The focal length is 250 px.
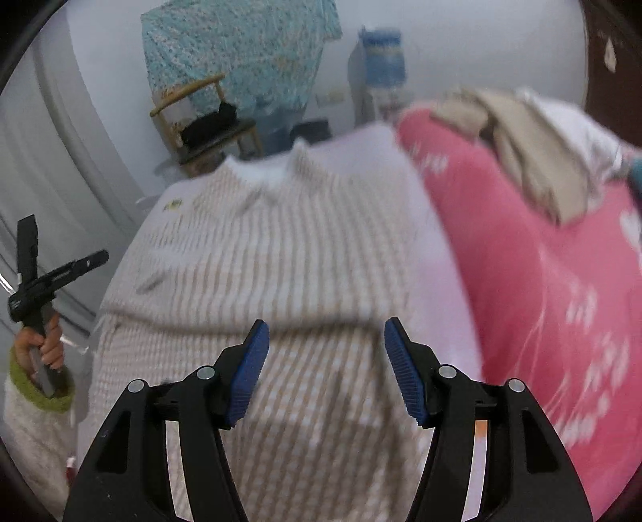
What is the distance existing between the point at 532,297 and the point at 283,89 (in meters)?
1.67

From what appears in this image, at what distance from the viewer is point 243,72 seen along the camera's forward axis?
3.773 feet

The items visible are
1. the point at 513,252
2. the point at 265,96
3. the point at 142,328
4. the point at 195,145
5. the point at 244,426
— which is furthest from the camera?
the point at 265,96

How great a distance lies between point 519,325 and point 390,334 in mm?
154

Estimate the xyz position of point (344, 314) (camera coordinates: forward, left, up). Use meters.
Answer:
(0.200, -0.013, -0.042)

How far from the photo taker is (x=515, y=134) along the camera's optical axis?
0.25 metres

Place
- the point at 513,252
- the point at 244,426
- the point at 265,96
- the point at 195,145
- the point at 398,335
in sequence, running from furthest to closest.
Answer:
the point at 265,96 > the point at 195,145 > the point at 513,252 > the point at 244,426 > the point at 398,335

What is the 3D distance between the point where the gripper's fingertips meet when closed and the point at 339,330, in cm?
7.2

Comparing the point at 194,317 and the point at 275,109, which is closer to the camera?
the point at 194,317

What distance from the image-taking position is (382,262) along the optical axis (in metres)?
0.21

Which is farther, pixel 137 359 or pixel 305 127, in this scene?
pixel 305 127

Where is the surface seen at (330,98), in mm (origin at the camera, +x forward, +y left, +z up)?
(1375, -10, 1095)

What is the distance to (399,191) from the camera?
0.28 m

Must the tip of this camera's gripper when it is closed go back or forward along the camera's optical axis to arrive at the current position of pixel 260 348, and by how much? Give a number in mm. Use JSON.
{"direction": "back", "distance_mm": 31}

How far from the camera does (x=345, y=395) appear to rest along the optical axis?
0.16m

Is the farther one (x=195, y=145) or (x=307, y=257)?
(x=195, y=145)

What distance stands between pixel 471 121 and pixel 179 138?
1.39 meters

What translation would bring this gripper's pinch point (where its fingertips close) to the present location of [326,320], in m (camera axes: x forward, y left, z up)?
(0.073, 0.003, -0.011)

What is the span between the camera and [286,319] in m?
0.21

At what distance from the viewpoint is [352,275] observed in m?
0.22

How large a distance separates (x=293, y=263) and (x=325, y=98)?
1576mm

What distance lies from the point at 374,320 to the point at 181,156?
1.18 metres

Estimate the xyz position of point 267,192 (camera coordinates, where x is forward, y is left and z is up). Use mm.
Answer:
(367, 97, 111)

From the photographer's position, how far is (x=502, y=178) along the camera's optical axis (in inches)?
10.12

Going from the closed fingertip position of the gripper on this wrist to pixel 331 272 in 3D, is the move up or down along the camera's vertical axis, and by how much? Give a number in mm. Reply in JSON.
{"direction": "up", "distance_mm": 28}

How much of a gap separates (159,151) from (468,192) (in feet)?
6.05

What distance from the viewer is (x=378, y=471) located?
0.12 m
